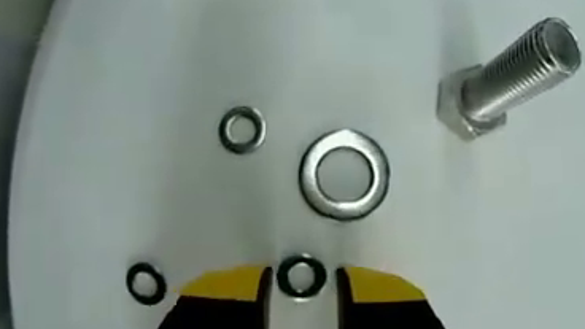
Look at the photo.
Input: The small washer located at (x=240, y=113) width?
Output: 1.9 cm
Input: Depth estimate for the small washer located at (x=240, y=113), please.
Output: 13.8 cm
